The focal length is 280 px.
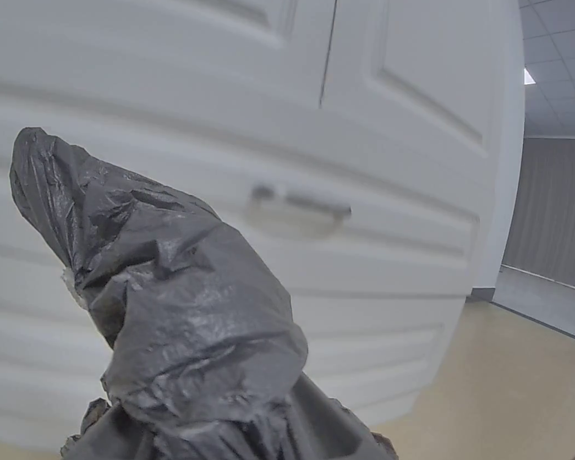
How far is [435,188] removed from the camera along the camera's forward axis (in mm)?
377

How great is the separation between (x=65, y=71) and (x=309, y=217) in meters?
0.25

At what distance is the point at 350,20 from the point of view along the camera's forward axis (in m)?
0.27

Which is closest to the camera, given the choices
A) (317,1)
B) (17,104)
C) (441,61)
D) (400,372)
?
(17,104)

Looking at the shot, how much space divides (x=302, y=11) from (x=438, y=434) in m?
0.72

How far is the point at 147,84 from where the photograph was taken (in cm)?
18.8

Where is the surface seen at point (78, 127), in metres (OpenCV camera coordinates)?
(-0.156, -0.077, 0.170)

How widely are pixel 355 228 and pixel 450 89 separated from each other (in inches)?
10.04

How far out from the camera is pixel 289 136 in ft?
0.85

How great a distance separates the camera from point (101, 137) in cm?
18.0

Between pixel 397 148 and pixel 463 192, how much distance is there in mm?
164

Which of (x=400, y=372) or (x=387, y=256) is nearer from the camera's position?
(x=387, y=256)

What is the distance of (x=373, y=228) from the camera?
33.4 centimetres

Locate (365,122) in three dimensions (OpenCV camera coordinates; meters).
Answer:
(0.087, -0.114, 0.300)

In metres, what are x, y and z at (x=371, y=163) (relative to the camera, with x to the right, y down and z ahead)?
(0.094, -0.072, 0.314)

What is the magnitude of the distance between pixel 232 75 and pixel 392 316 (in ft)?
1.18

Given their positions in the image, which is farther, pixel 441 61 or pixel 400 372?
pixel 400 372

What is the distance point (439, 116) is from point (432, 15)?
147 mm

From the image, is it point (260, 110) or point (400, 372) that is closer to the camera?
point (260, 110)

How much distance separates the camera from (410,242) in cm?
37.5

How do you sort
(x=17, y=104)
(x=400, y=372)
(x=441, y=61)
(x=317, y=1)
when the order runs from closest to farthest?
(x=17, y=104)
(x=317, y=1)
(x=441, y=61)
(x=400, y=372)

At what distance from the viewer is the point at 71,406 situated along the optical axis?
212 millimetres

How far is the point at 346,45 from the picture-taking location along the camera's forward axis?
27.3cm
